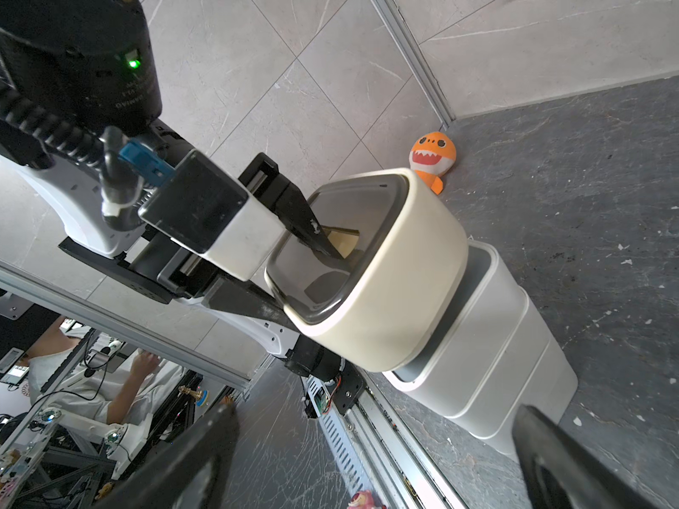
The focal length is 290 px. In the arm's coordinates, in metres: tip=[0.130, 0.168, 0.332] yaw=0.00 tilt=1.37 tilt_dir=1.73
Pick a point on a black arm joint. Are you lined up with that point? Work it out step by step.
Black arm joint: pixel (128, 90)
Where the gripper would land, going straight down: below the image
Error right in the image ≈ -0.062 m
Error up in the image ≈ 0.119 m
Image right, in the arm's axes = (cos(yaw), sin(yaw)) = (cos(0.00), sin(0.00)) = (1.000, 0.000)
Image up, in the arm's axes = (-sin(yaw), cos(yaw)) = (0.000, 1.000)
Move = error right * image right + error up * image up = -0.062 * (1.000, 0.000) + 0.119 * (0.000, 1.000) = (-0.062, 0.119) m
New position = tip + move = (0.130, 0.168) + (-0.062, 0.119) = (0.068, 0.287) m
Distance to move = sqrt((-0.062)^2 + 0.119^2) = 0.134 m
Lined up (within 0.02 m)? 0.134 >= 0.02, so no
